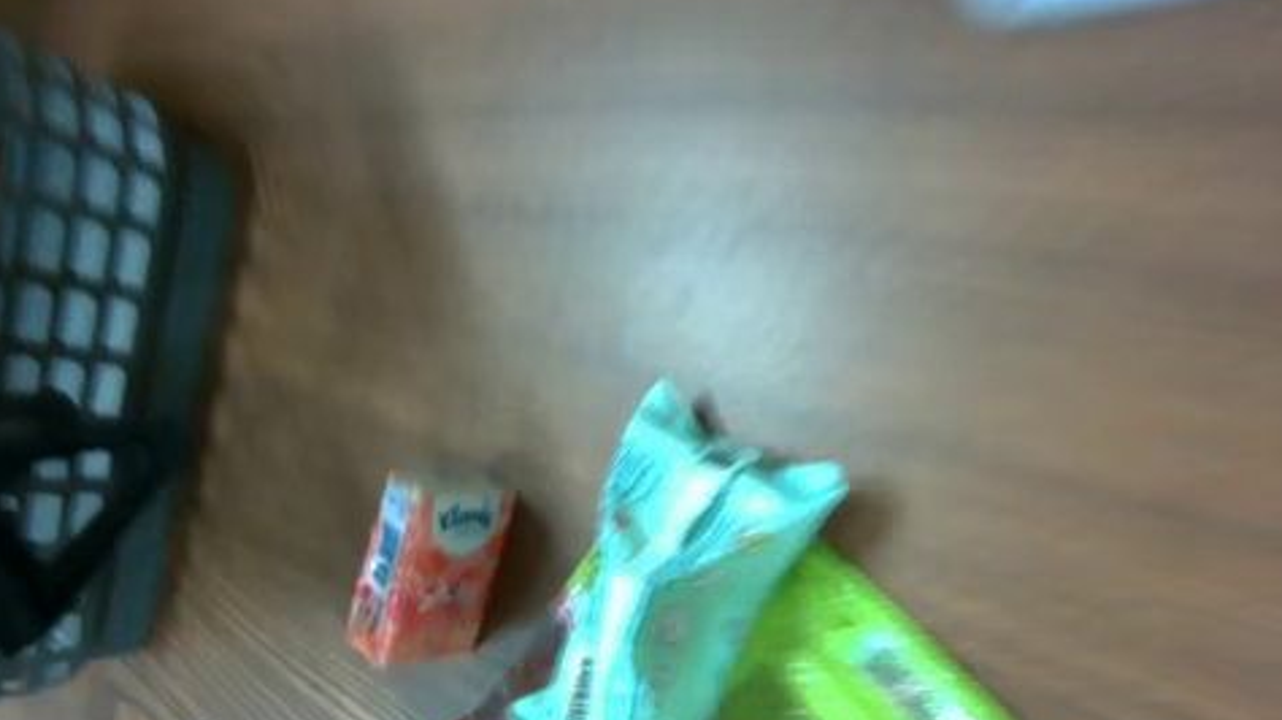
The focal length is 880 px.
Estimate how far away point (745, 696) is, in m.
0.29
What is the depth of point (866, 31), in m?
0.29
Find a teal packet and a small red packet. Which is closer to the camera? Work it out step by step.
Teal packet: at (707, 512), depth ~ 27.1 cm
Small red packet: at (436, 540), depth ~ 33.3 cm
Depths: 27.1 < 33.3
Closer to the camera: teal packet
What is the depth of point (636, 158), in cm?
34.1
